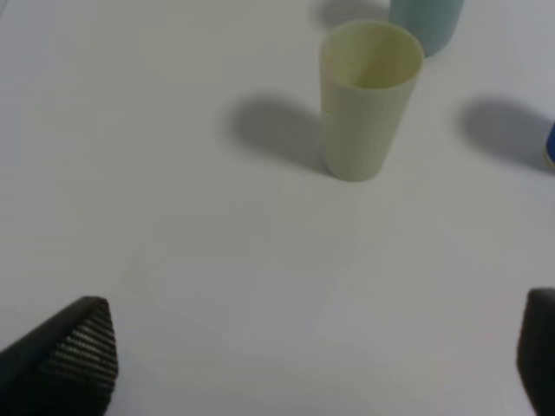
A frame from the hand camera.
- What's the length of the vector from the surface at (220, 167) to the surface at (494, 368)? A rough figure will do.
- 22 cm
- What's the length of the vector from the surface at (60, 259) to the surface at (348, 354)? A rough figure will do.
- 18 cm
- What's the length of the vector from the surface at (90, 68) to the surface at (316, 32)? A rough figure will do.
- 20 cm
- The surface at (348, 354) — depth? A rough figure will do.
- 29 cm
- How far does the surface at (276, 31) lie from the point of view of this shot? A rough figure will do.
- 48 cm
